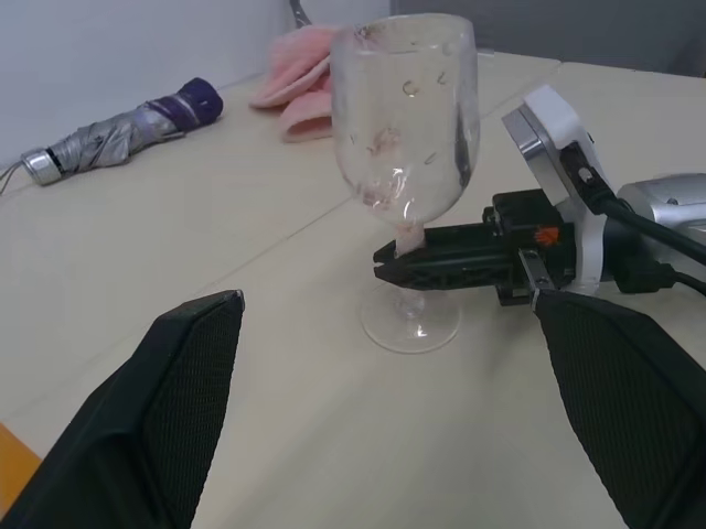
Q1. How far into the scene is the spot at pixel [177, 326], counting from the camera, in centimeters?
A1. 7.5 cm

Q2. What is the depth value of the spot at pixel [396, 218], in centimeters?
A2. 20.0 cm

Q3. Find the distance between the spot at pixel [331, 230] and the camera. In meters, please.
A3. 0.373 m

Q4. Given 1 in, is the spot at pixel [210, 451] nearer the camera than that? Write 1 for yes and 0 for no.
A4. 0

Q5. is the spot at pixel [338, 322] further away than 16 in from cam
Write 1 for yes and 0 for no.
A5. 0

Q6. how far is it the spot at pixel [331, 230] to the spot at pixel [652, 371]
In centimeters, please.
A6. 31.8 cm

